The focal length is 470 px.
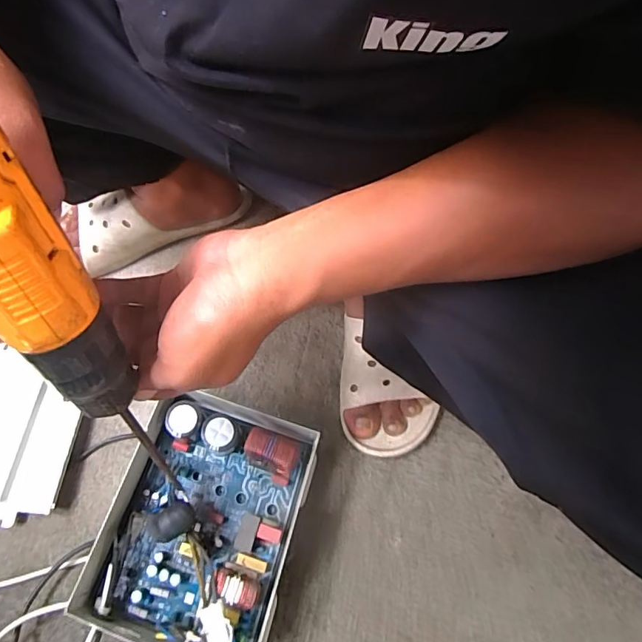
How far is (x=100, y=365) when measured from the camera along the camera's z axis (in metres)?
0.24

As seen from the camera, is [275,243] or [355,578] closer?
[275,243]

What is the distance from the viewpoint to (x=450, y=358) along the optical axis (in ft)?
0.99

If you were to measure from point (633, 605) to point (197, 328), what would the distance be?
0.53m

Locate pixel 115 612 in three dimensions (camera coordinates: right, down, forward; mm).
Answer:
(-177, 246, 405)

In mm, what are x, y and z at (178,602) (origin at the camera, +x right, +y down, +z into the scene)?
(-128, 246, 425)

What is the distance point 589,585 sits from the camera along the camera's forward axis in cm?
52.2

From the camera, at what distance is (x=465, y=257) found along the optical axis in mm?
250

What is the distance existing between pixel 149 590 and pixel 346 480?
21.6 cm

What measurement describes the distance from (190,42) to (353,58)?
0.09 meters

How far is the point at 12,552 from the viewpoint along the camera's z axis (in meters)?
0.46

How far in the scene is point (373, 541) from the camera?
0.51m

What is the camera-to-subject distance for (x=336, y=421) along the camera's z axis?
1.789 ft

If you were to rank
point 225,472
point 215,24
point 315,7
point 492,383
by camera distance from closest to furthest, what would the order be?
point 315,7 → point 215,24 → point 492,383 → point 225,472

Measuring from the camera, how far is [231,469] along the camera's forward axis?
1.543 feet

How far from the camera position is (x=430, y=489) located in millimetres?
533

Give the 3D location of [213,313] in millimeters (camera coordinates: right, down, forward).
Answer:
(-56, -4, 239)

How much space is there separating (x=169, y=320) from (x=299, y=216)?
9.1 cm

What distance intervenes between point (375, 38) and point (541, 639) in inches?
21.72

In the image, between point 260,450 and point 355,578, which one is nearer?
point 260,450

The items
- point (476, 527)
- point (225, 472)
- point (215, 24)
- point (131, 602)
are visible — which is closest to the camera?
point (215, 24)

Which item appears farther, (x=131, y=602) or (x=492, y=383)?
(x=131, y=602)

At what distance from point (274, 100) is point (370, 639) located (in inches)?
19.17
